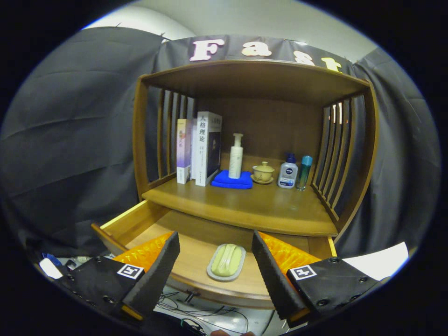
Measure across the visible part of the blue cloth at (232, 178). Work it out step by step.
Real size: about 12.6 cm
Edges: (214, 178), (251, 180)
Apparent size = sqrt((251 - 214)^2 + (180 - 178)^2) = 37 px
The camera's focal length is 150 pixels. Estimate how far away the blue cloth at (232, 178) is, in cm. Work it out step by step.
Distance from the camera = focal length * real size / apparent size = 150 * 12.6 / 37 = 51.1 cm
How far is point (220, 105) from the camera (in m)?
0.59
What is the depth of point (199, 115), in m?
0.43
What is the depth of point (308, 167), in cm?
46.4
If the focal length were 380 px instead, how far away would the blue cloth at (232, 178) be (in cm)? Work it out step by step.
Distance from the camera = focal length * real size / apparent size = 380 * 12.6 / 37 = 129.4 cm
